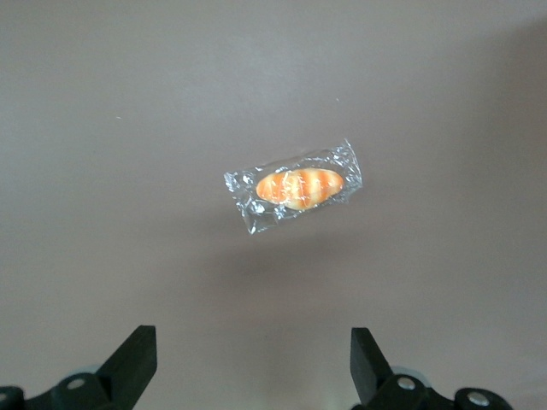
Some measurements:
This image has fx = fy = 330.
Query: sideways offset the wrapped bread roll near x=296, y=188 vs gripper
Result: Right: 4.4 centimeters.
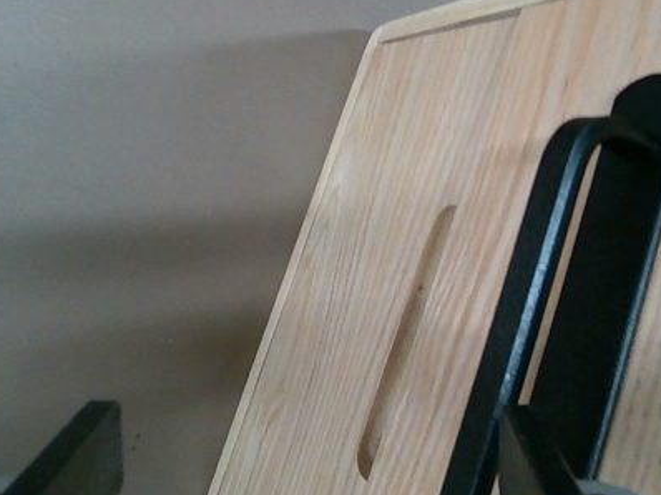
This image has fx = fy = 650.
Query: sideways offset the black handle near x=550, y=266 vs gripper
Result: Right: 6.1 centimeters.
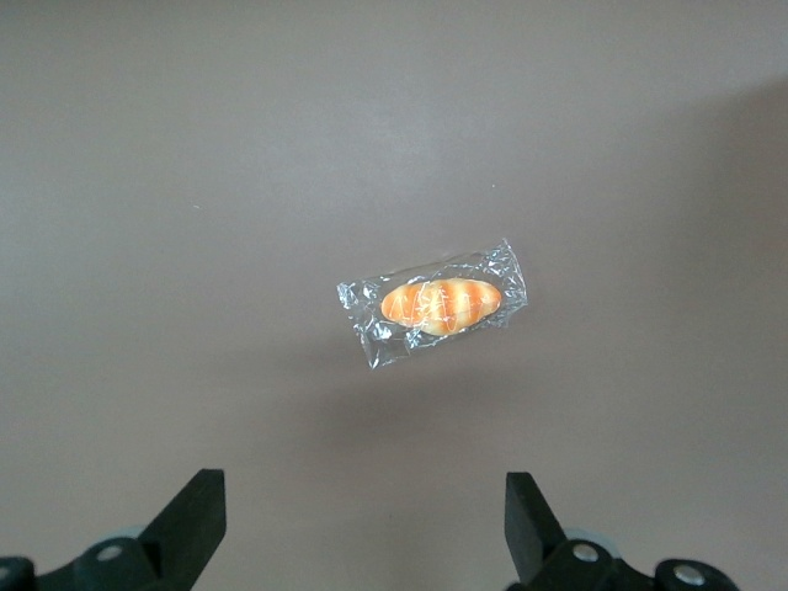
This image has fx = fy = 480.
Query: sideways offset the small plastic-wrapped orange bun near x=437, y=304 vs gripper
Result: Right: 5.7 centimeters.
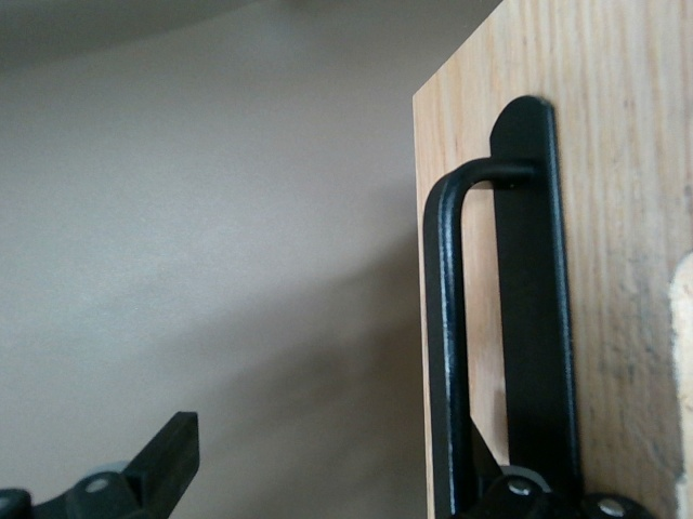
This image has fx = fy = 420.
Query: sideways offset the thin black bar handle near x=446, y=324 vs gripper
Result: Right: 3.7 centimeters.
